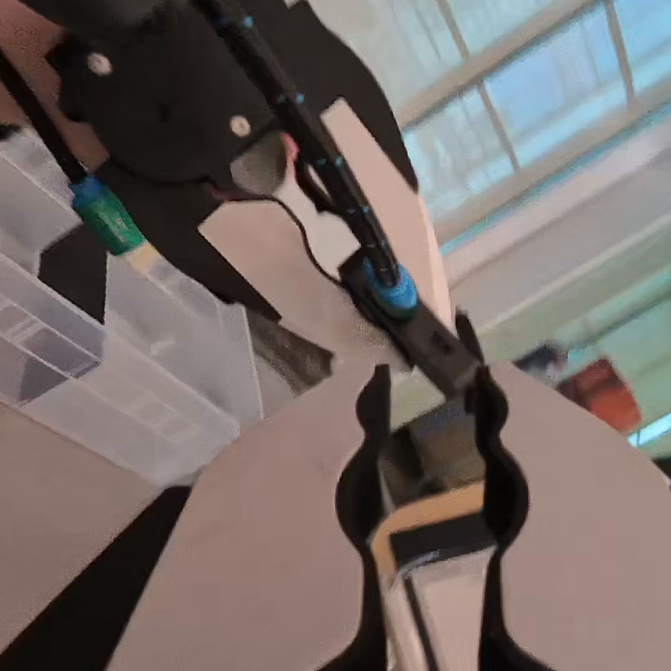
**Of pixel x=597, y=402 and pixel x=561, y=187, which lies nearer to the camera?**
pixel x=561, y=187

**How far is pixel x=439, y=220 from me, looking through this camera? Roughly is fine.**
about 3.7 m

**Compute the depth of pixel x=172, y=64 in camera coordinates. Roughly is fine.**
about 0.2 m

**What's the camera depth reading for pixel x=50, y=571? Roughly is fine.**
about 0.4 m

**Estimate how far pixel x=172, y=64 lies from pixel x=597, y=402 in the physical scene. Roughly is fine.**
about 4.3 m

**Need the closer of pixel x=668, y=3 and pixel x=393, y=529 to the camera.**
pixel x=393, y=529

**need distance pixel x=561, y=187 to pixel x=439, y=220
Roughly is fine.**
about 0.7 m

